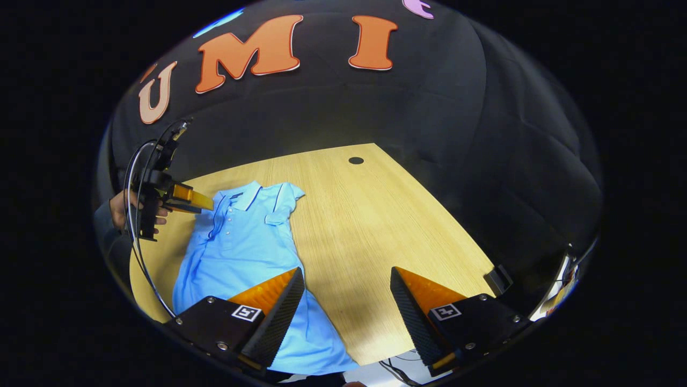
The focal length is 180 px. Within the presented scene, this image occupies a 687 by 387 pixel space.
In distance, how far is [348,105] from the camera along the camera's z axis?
0.494 metres

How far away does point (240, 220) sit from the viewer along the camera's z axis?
355 millimetres

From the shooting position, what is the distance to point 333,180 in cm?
47.7

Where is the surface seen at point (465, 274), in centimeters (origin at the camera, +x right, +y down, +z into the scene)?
(22.5, 16.2, 22.9)

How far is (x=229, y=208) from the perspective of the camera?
376 millimetres

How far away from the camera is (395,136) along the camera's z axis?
25.05 inches

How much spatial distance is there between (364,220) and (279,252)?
0.613 feet

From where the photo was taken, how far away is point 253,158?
0.572 m

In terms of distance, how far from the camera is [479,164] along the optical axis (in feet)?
1.637

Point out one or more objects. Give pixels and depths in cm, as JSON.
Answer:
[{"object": "light blue polo shirt", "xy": [241, 247], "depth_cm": 29.5}, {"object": "black cloth wall", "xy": [343, 107], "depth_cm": 49.8}]

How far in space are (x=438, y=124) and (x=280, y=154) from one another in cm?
61.3

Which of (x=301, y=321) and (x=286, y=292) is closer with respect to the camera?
(x=286, y=292)

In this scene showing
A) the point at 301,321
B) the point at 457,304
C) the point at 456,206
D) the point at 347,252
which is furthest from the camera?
the point at 456,206

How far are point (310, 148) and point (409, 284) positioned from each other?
1.981 feet

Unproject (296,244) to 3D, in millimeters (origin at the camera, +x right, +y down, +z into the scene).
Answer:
(-93, 101, 311)

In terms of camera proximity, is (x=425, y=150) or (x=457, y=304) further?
(x=425, y=150)

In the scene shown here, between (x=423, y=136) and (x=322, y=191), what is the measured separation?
468 millimetres

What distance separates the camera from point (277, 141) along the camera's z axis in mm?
547
